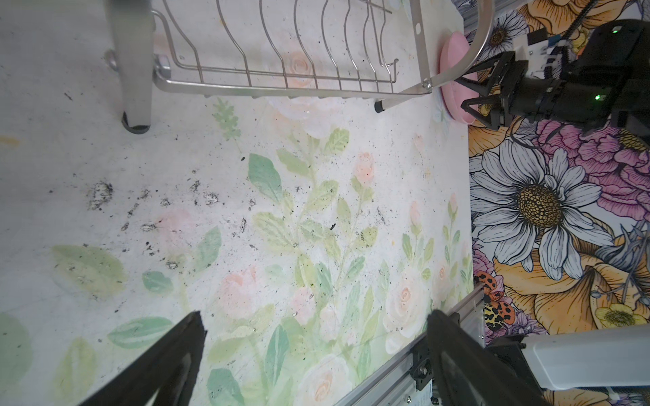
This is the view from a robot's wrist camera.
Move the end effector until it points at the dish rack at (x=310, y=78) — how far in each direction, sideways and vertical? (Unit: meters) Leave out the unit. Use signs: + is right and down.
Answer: -0.005, -0.083
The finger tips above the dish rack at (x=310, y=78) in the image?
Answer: no
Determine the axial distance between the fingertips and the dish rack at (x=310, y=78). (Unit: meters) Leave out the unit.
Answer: 0.239
